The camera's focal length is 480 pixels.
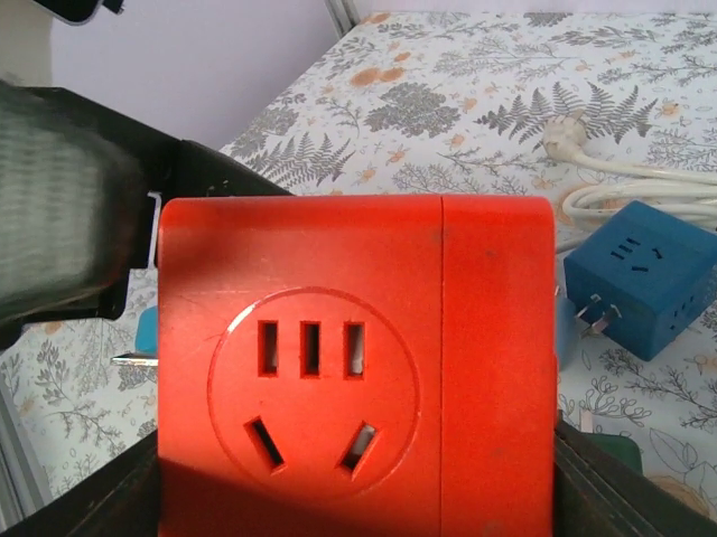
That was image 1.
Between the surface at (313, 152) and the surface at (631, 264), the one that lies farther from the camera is the surface at (313, 152).
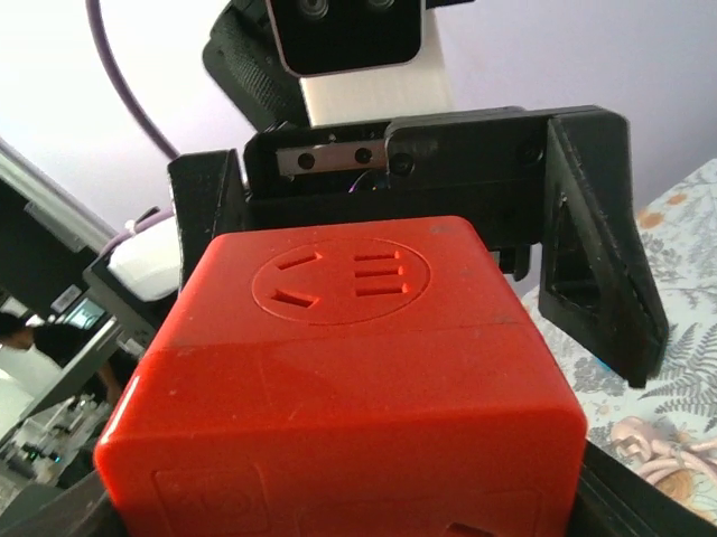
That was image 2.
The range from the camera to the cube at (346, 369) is 68 millimeters.
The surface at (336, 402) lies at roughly 63 millimeters from the camera.
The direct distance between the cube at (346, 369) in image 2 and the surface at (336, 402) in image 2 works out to 6 millimeters.
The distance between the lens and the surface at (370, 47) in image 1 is 674 millimeters.
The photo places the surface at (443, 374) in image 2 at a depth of 67 millimeters.
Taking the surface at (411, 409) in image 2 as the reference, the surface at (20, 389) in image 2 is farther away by 3335 millimeters.
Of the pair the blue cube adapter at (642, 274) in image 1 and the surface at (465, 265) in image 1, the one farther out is the blue cube adapter at (642, 274) in image 1.
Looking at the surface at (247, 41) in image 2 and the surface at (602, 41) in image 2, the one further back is the surface at (602, 41) in image 2.
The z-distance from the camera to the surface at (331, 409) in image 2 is 63 millimeters.
